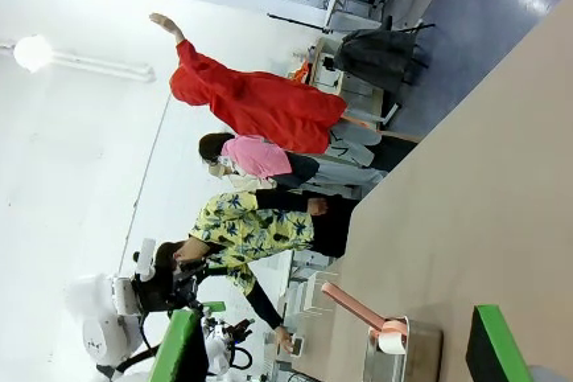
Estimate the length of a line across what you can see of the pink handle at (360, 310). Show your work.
True size: about 10.8 cm
Edge pixels: (323, 285), (383, 326)
Size in the image = sqrt((383 - 323)^2 + (326 - 285)^2) = 73 px
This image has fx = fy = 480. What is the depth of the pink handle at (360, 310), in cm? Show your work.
Depth = focal length * true size / size in the image = 480 * 10.8 / 73 = 71.0 cm
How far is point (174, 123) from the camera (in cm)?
464.1
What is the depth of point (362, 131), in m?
2.523
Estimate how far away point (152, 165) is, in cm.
449.8
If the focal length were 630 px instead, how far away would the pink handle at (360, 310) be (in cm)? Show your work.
Depth = focal length * true size / size in the image = 630 * 10.8 / 73 = 93.2 cm
